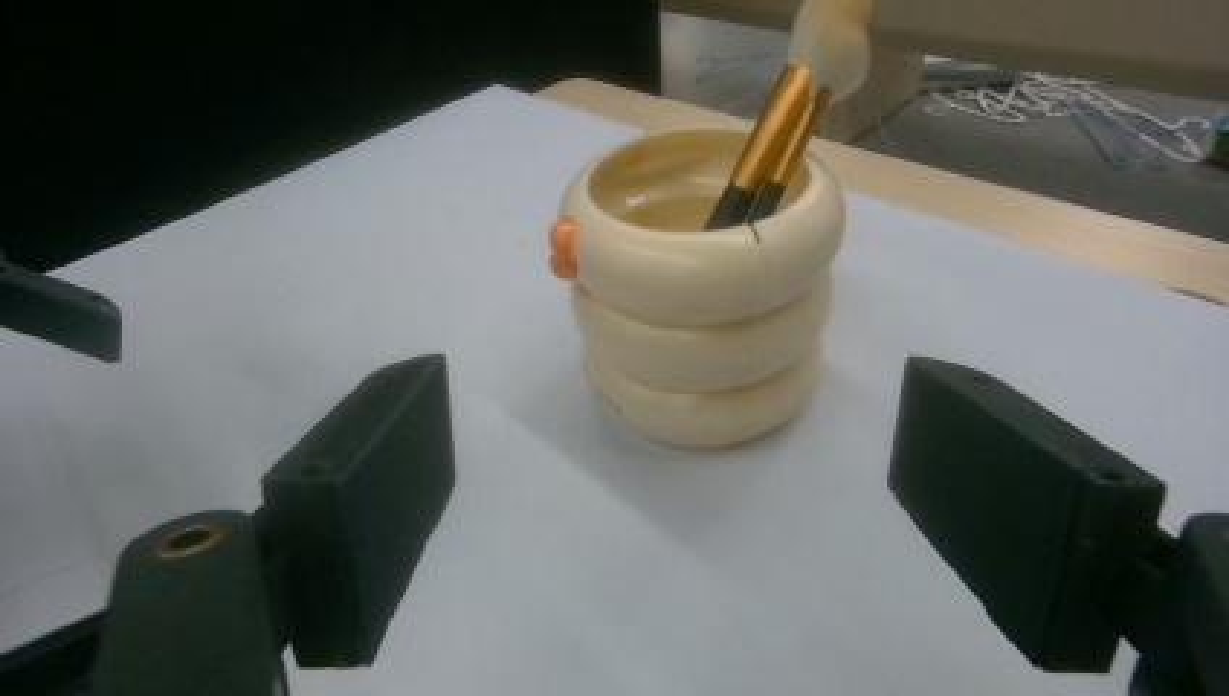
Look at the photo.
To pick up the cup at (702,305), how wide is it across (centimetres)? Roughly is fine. Approx. 10 cm.
